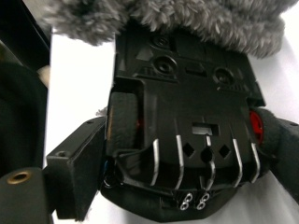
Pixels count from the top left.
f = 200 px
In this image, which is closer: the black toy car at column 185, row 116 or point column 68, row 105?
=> black toy car at column 185, row 116
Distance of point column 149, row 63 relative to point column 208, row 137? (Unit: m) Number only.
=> 0.03
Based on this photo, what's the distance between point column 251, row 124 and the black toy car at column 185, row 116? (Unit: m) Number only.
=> 0.03
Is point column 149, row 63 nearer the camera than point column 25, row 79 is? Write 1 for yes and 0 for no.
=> 1
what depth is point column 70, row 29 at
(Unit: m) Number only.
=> 0.08
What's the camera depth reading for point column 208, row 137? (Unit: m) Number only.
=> 0.06
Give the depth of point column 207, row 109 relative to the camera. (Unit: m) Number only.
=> 0.07
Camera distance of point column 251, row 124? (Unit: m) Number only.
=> 0.08
